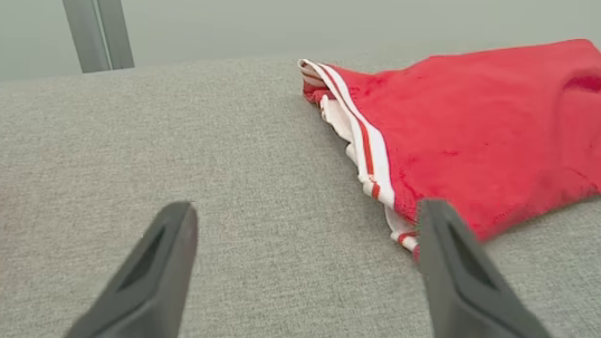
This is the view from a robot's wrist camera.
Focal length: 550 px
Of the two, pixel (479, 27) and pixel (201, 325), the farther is pixel (479, 27).
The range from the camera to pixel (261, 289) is 24.5 cm.
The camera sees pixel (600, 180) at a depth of 30.0 cm.
